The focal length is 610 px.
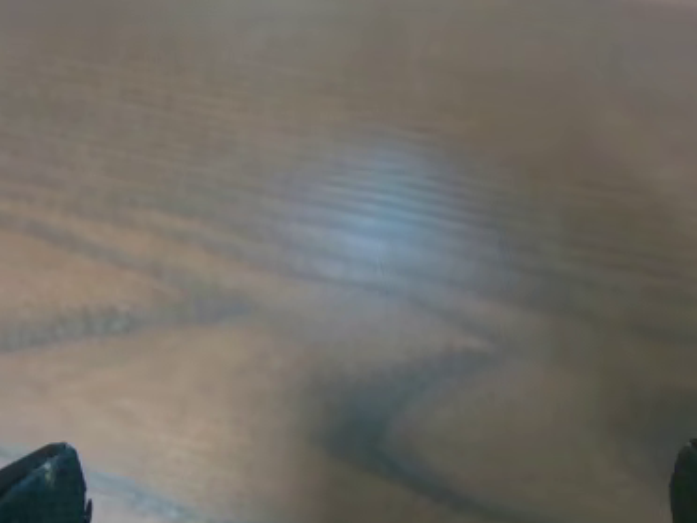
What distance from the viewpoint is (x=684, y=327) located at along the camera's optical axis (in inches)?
7.89

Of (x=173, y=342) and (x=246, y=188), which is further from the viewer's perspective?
(x=246, y=188)

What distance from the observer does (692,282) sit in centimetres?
20.8

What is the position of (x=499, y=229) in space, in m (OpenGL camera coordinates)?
(0.053, 0.011, -0.213)

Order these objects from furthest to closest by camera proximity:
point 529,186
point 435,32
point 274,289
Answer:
point 435,32 > point 529,186 > point 274,289

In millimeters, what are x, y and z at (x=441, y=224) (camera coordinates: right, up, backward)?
(33, 13, -213)

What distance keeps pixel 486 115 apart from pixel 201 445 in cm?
15.7

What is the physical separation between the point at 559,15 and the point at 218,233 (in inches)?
6.91

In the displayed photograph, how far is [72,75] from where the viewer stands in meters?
0.23

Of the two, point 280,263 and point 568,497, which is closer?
point 568,497

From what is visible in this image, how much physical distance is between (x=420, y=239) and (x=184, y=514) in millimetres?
112

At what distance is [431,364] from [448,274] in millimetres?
32

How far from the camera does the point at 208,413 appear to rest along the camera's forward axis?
0.18 meters

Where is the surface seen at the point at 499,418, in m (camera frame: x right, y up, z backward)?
(0.046, -0.048, -0.184)

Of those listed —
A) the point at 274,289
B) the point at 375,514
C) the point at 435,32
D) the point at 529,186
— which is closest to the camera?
the point at 375,514

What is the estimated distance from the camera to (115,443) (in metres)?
0.18

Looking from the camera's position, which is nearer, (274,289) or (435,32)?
(274,289)

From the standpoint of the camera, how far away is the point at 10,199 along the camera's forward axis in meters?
0.21

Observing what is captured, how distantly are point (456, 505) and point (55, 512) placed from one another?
4.60 inches

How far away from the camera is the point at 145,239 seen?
0.20 meters

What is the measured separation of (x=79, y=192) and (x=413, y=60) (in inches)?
5.33

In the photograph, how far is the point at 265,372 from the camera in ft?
0.61

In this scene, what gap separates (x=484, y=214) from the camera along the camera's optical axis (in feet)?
0.71
